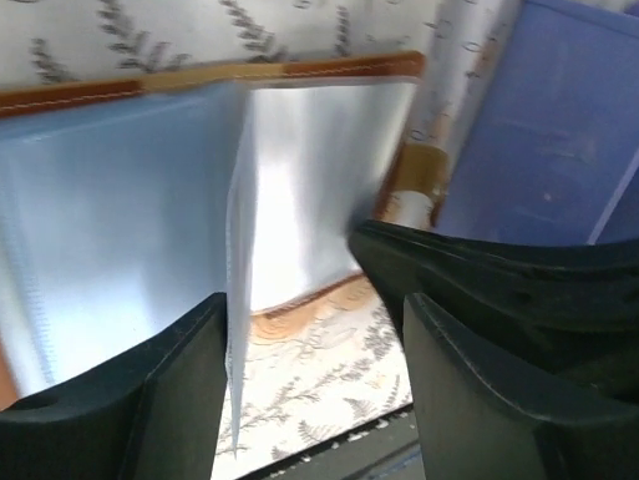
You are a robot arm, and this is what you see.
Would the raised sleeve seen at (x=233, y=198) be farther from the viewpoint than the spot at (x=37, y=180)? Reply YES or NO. YES
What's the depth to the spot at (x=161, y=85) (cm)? 14.5
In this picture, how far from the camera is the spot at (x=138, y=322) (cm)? 18.3
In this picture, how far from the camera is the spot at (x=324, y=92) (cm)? 17.1
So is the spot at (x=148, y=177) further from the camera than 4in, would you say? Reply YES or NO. YES
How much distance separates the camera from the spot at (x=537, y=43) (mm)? 211
